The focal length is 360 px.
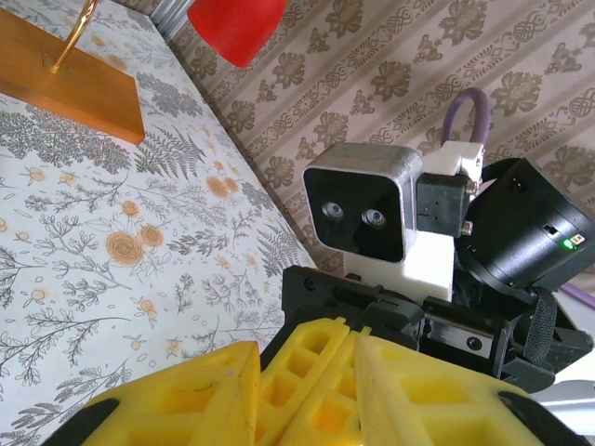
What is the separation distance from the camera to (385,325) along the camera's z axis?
14.0 cm

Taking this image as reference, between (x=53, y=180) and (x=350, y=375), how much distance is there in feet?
1.183

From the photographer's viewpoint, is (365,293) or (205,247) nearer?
(365,293)

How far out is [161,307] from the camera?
0.369m

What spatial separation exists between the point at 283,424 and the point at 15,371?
242 mm

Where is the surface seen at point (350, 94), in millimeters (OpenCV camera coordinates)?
(91, -233, 652)

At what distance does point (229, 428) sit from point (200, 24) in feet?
1.320

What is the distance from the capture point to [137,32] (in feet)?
2.116

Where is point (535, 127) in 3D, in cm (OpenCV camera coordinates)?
(36.5, -14.9, 55.5)

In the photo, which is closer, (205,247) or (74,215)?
(74,215)

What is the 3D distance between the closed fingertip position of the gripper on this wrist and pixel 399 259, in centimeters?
6.8

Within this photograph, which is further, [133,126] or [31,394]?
[133,126]

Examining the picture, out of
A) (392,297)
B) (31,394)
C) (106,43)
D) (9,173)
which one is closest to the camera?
(392,297)

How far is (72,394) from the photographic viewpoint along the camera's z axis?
0.878ft

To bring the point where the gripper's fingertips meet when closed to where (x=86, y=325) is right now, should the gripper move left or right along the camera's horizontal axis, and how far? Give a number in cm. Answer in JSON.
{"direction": "left", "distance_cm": 18.2}

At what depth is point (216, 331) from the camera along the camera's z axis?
0.407 meters

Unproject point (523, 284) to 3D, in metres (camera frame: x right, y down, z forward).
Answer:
(0.124, 0.034, 0.200)

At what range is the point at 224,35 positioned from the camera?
370mm

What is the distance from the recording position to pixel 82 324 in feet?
0.986

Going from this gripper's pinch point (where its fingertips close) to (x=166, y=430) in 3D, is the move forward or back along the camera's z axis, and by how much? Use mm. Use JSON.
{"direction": "back", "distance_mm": 35}

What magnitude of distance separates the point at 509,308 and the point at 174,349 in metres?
0.294

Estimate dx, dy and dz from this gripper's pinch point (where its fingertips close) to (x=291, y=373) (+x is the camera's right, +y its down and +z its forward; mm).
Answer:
(-5, 18, 33)

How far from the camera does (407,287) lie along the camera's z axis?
170 mm

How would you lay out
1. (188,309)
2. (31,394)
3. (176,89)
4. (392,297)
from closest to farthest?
(392,297) → (31,394) → (188,309) → (176,89)

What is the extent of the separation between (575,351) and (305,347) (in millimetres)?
211

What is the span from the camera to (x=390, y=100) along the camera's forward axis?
62.9 cm

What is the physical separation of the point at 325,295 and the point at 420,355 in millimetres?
92
